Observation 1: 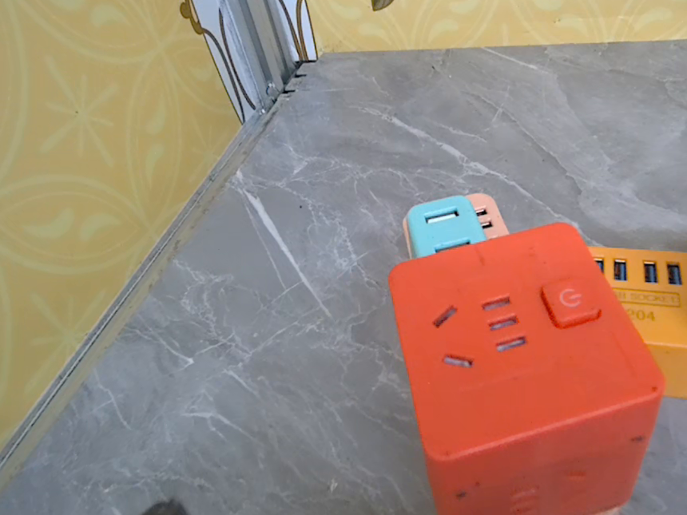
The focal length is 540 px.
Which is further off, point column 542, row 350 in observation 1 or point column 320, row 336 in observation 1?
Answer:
point column 320, row 336 in observation 1
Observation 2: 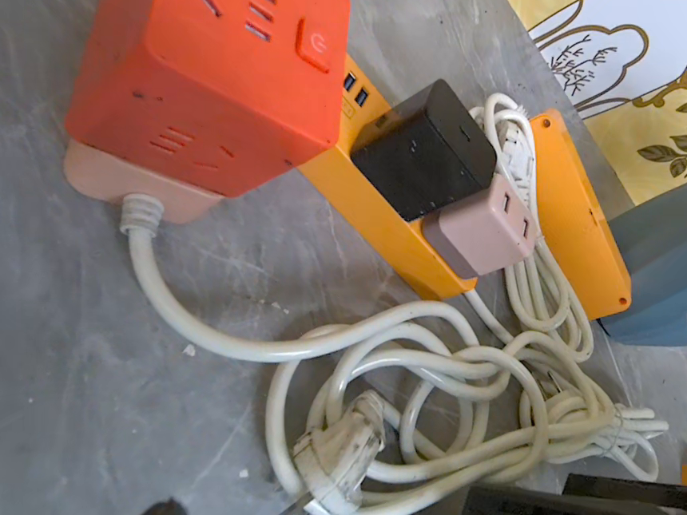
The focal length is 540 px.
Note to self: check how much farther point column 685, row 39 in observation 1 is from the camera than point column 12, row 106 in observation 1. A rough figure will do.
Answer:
roughly 68 mm
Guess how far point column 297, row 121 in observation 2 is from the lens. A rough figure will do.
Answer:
roughly 161 mm
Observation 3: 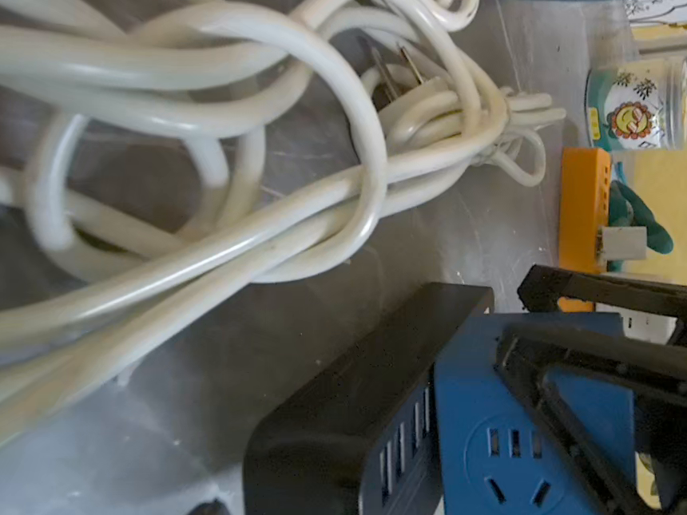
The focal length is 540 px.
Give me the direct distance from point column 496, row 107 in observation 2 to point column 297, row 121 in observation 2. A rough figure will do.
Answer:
roughly 250 mm
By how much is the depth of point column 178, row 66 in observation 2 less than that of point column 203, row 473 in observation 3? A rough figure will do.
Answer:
31 mm
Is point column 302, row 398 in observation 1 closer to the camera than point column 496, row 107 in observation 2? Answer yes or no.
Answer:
yes
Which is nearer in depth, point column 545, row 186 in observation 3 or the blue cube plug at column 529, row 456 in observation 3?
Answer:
the blue cube plug at column 529, row 456 in observation 3
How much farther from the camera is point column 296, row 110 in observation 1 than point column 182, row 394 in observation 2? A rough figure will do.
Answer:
232 mm
